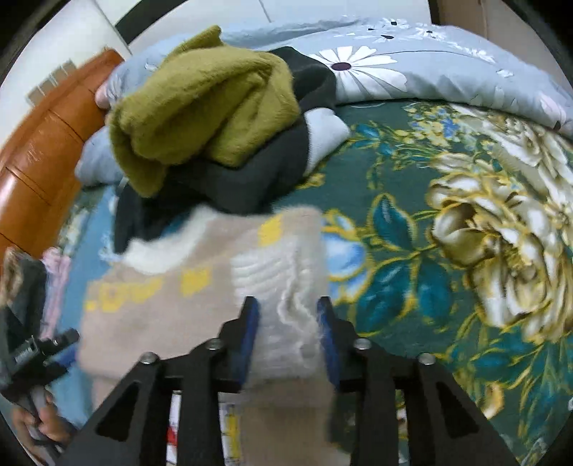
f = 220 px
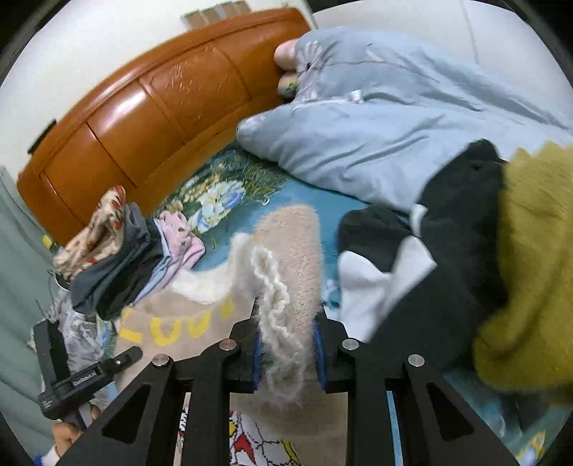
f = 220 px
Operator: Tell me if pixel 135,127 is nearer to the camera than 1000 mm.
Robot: Yes.
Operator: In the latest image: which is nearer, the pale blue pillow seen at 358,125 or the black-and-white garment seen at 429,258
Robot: The black-and-white garment.
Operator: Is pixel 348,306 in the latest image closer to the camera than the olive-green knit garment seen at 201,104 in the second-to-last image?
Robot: No.
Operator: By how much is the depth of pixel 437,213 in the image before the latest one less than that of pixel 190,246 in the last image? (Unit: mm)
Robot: 308 mm.
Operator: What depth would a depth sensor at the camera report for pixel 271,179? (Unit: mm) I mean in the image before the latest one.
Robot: Approx. 202 mm.
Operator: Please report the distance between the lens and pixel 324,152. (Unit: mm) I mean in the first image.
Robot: Approx. 216 mm.
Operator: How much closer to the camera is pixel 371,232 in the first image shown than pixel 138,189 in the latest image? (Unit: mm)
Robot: 550 mm.
